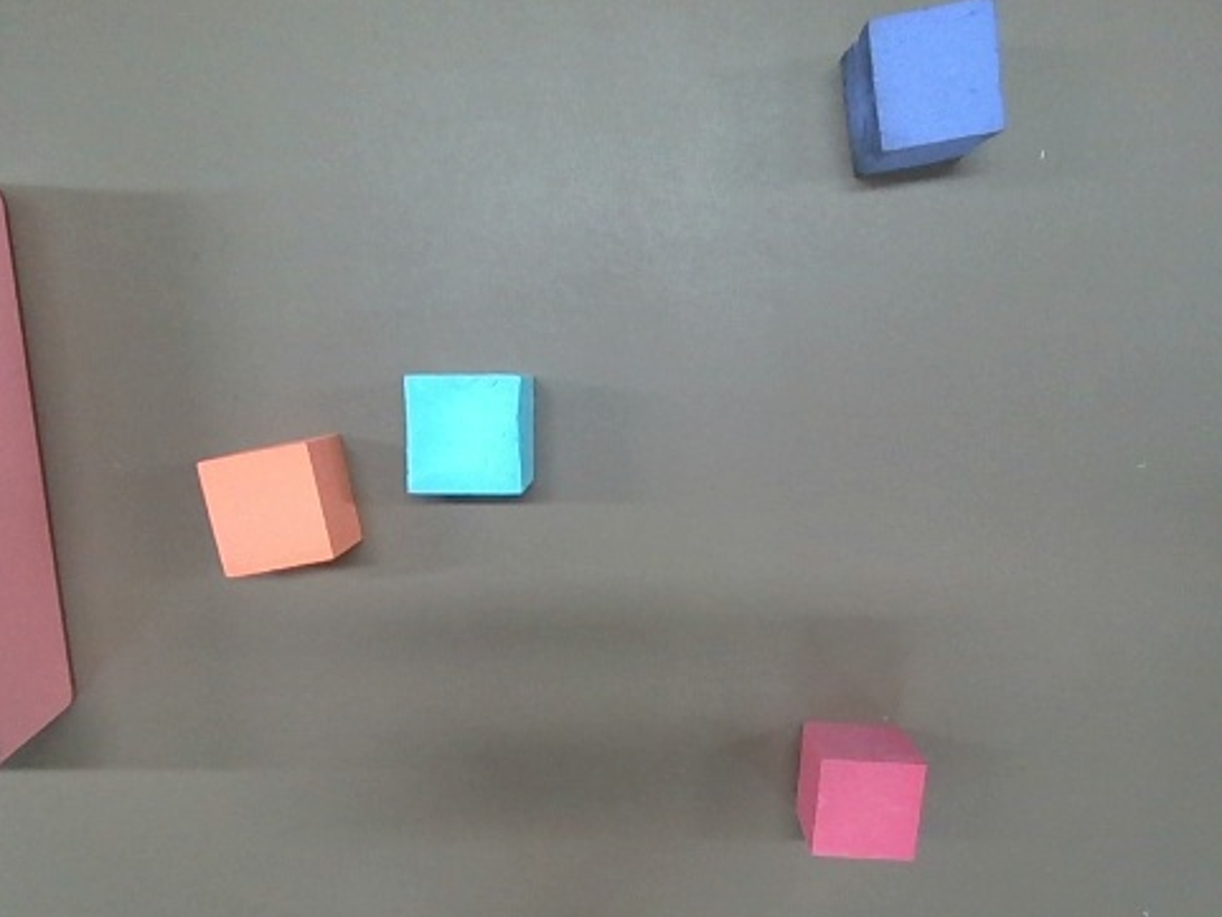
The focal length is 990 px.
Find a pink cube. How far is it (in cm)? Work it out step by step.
Location: (862, 783)
Endpoints: (858, 858), (865, 726)
Span in the image = sqrt((865 - 858)^2 + (858 - 726)^2) = 132 px
Physical span ≈ 7.6 cm
Distance = focal length * physical span / span in the image = 990 * 7.6 / 132 = 57.0 cm
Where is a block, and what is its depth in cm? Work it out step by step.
Location: (923, 67)
Endpoints: (848, 99), (998, 74)
Span in the image = sqrt((998 - 848)^2 + (99 - 74)^2) = 152 px
Physical span ≈ 7.2 cm
Distance = focal length * physical span / span in the image = 990 * 7.2 / 152 = 46.9 cm
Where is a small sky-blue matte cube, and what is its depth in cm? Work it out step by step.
Location: (471, 443)
Endpoints: (407, 434), (532, 434)
Span in the image = 532 - 407 = 125 px
Physical span ≈ 6.3 cm
Distance = focal length * physical span / span in the image = 990 * 6.3 / 125 = 49.9 cm
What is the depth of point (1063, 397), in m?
0.548
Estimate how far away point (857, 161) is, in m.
0.512
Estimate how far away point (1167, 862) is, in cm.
61.4
